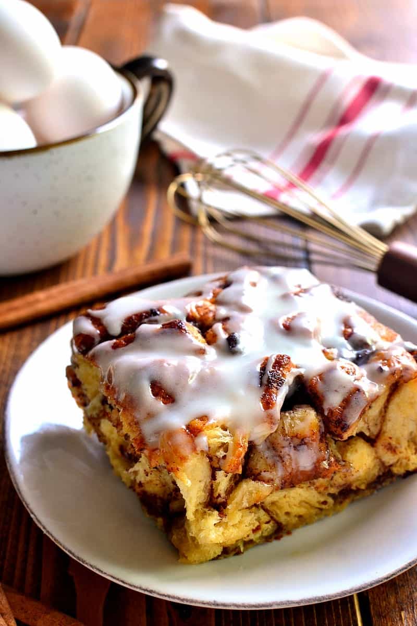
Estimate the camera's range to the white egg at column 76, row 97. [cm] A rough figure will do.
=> It's roughly 48 cm from the lens.
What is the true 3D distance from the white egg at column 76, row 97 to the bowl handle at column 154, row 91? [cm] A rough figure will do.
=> Just about 9 cm.
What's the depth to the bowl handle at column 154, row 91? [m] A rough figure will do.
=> Its depth is about 0.56 m.
